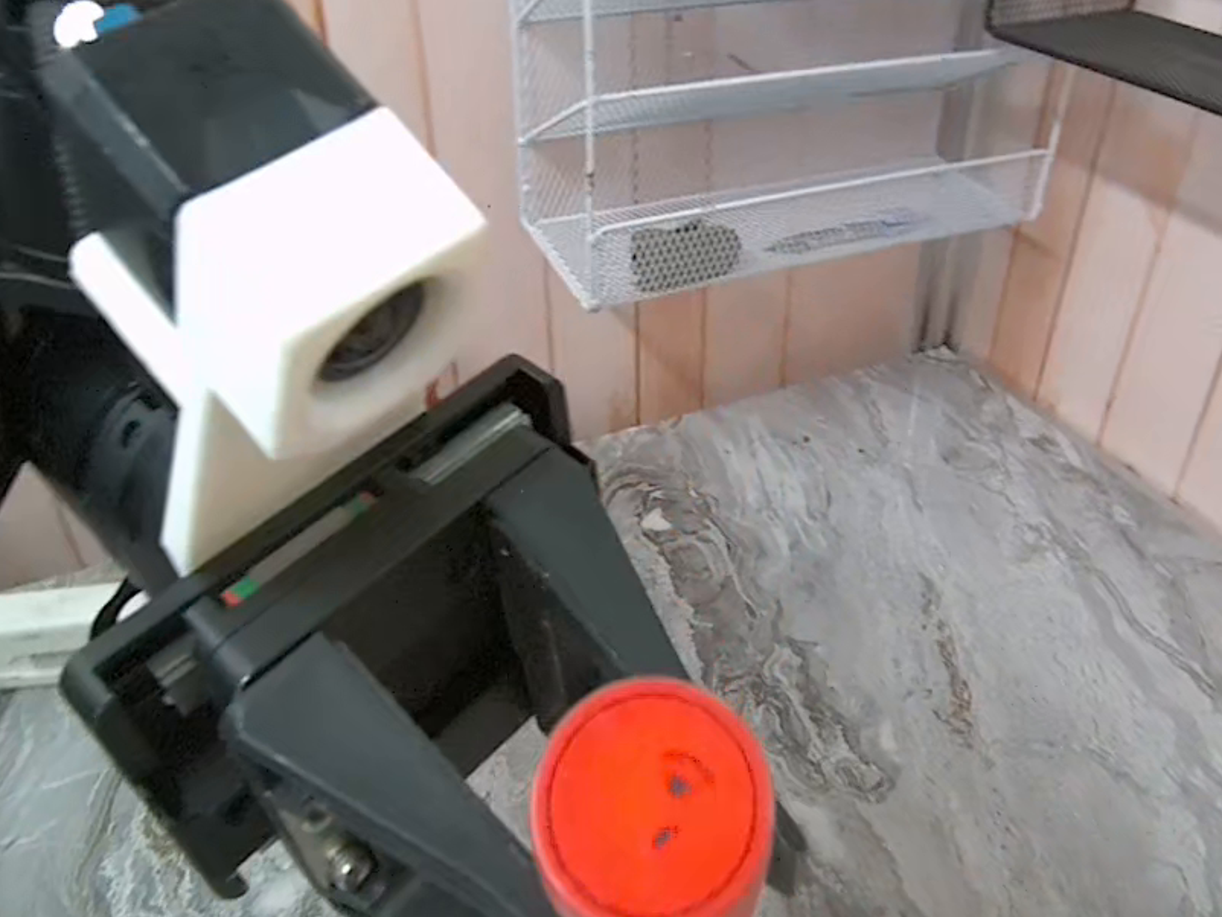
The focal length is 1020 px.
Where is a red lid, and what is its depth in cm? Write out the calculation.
Location: (655, 779)
Edges: (532, 811), (770, 811)
Apparent size = 770 - 532 = 238 px
Physical size ~ 3.2 cm
Distance from the camera = focal length * physical size / apparent size = 1020 * 3.2 / 238 = 13.7 cm
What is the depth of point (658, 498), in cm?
66.4
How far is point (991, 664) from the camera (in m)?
0.551
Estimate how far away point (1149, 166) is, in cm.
67.1
